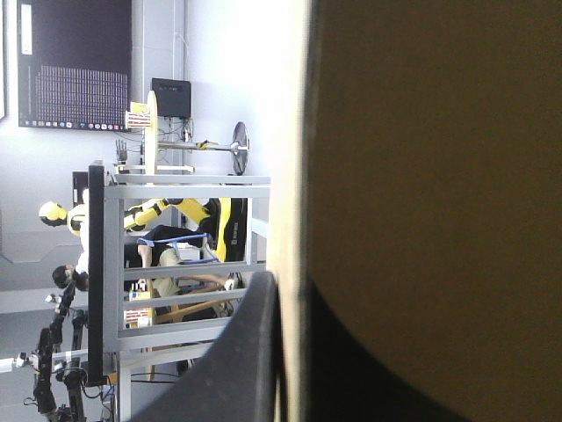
Pixel [216, 25] is how far from the camera? Answer: 4.36m
Pixel [94, 339] is how far from the camera? Answer: 1.52m
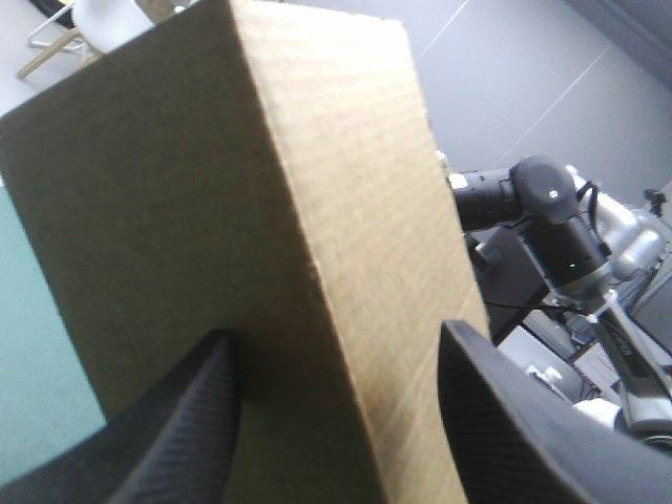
Pixel [40, 293] is how far from the camera? Answer: 0.54m
Pixel [604, 107] is how far from the camera? Answer: 3.05m
